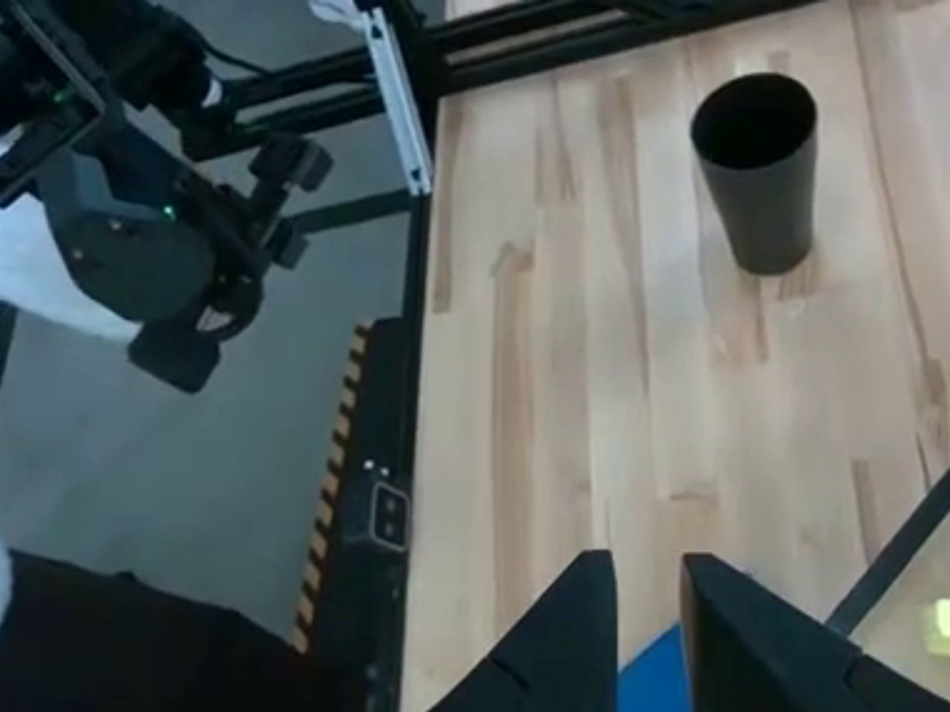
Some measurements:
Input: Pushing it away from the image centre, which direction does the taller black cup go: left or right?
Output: right
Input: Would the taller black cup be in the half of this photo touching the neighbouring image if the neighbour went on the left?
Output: no
